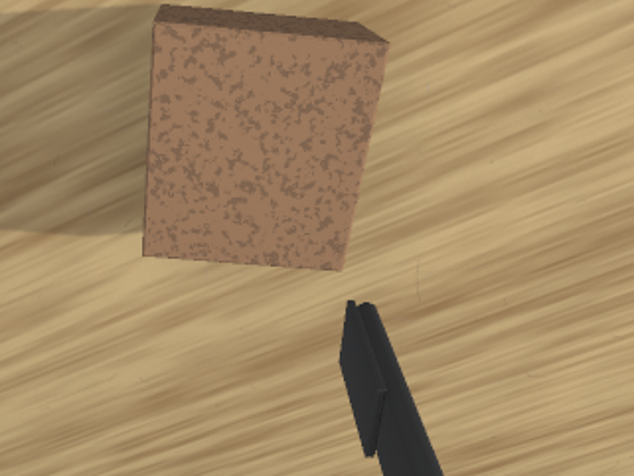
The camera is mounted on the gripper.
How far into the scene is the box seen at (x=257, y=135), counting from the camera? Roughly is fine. Roughly 18 centimeters from the viewpoint.
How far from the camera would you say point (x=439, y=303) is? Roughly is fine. That's 26 centimeters.
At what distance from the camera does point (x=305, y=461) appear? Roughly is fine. Point (x=305, y=461) sits about 29 centimeters away.
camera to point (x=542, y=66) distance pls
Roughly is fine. Depth: 23 centimeters.
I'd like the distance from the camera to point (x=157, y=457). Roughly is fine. Looks like 28 centimeters.
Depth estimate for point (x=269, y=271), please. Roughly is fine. I'd estimate 25 centimeters.
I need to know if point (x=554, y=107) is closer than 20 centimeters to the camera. No.
